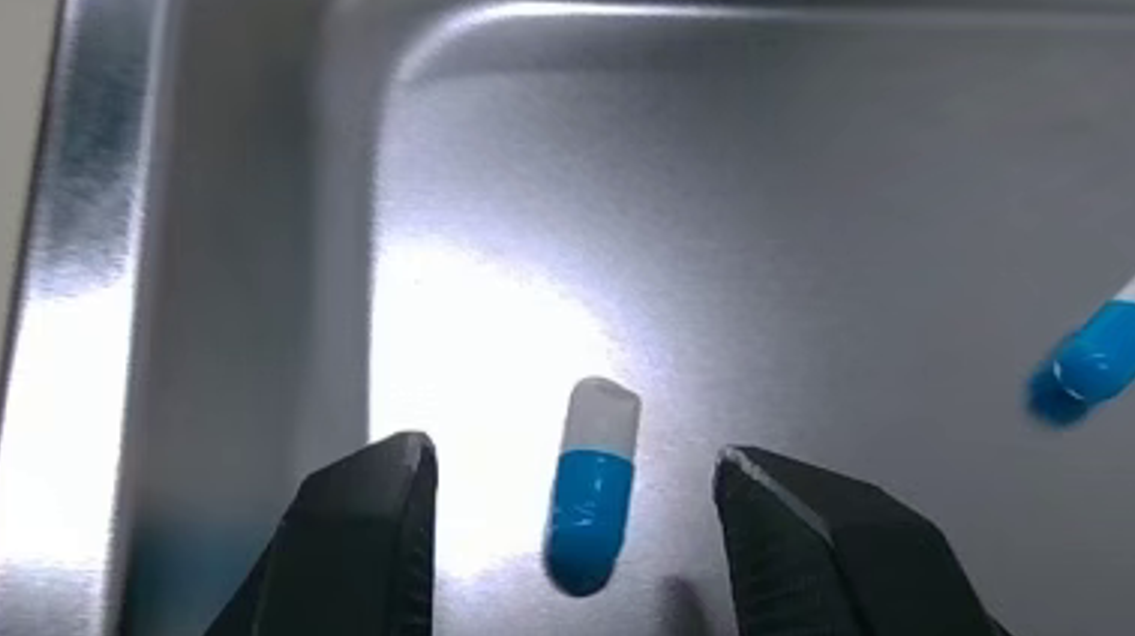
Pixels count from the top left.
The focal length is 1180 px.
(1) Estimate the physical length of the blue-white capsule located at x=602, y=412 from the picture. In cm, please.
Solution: 2.4 cm.
